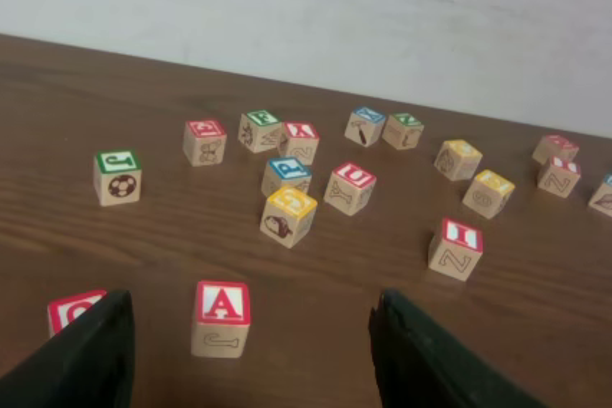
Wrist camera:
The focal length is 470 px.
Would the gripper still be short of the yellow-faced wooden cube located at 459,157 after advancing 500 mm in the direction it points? No.
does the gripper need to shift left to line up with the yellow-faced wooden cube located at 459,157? No.
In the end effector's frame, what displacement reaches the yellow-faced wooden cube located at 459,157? 210 mm right; 141 mm down; 348 mm forward.
